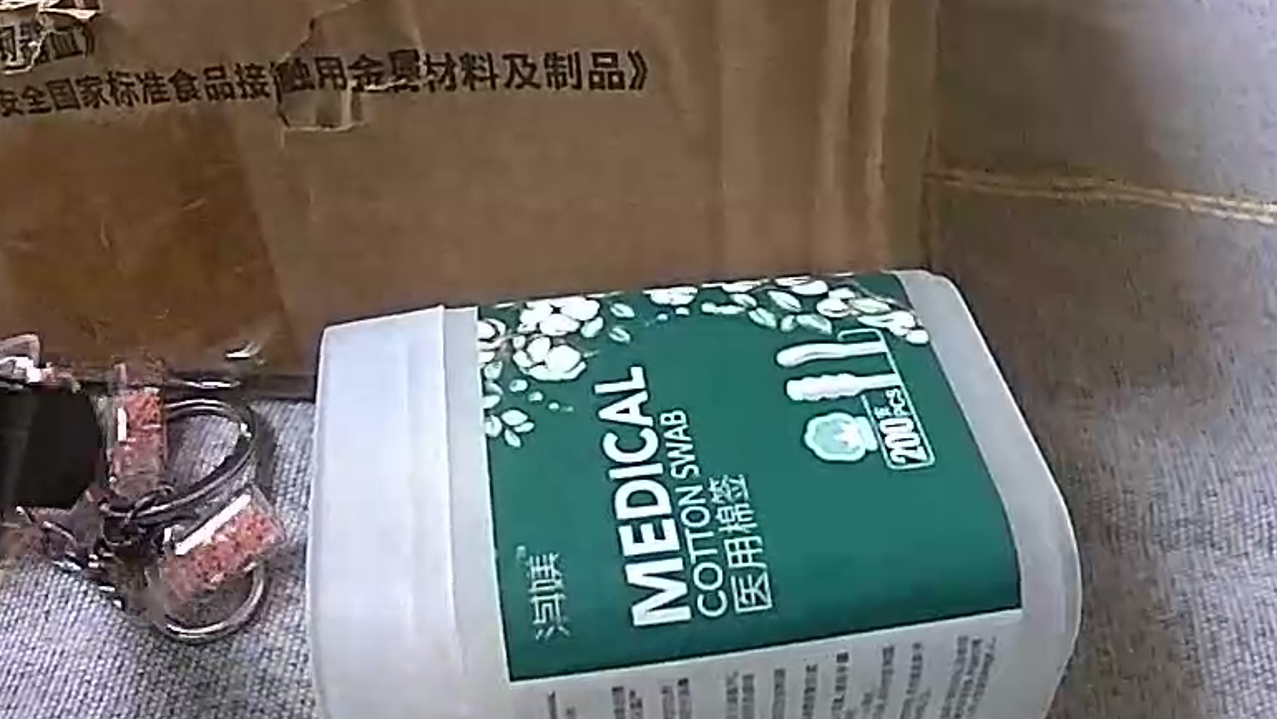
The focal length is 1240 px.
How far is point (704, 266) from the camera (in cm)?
17.3
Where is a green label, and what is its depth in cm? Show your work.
Pixel: (713, 467)
Opposite edges: (492, 495), (971, 430)
Apparent size = sqrt((971 - 492)^2 + (495 - 430)^2) = 483 px
Actual size: about 5.4 cm
Distance = focal length * actual size / apparent size = 1240 * 5.4 / 483 = 13.9 cm
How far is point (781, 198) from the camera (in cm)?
16.4
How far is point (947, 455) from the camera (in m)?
0.137
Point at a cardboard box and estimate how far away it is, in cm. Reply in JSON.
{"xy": [196, 160], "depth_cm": 16.3}
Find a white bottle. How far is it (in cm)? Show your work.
Pixel: (684, 542)
Opposite edges: (308, 587), (1067, 517)
Apparent size = sqrt((1067 - 308)^2 + (587 - 517)^2) = 762 px
Actual size: about 8.2 cm
Distance = focal length * actual size / apparent size = 1240 * 8.2 / 762 = 13.3 cm
